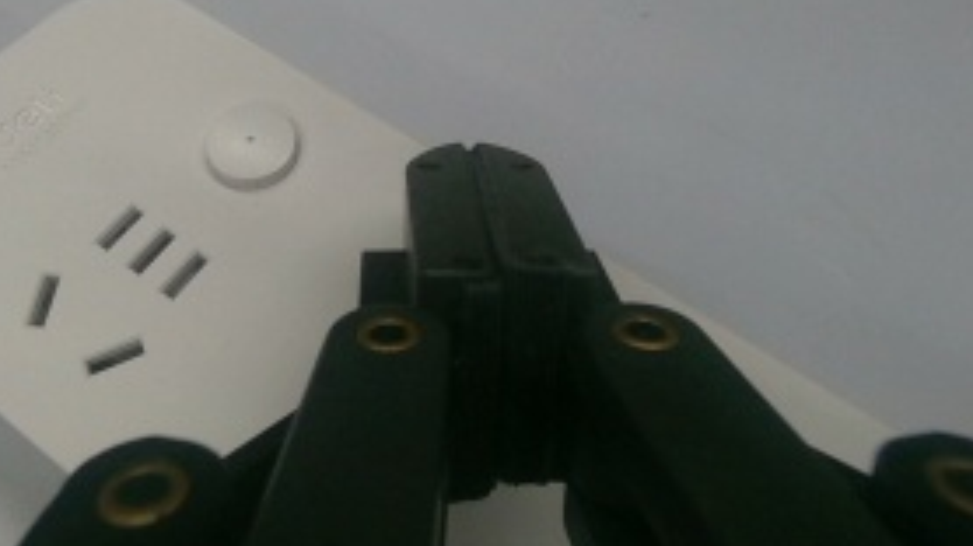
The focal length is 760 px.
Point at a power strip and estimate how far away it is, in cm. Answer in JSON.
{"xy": [110, 225], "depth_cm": 11.2}
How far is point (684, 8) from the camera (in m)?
0.185
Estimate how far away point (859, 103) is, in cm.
17.4
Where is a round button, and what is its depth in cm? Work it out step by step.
Location: (253, 141)
Edge pixels: (211, 168), (295, 126)
Apparent size = √((295 - 211)² + (168 - 126)²) = 94 px
Actual size ≈ 1.5 cm
Depth = focal length × actual size / apparent size = 760 × 1.5 / 94 = 12.1 cm
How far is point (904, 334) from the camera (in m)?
0.146
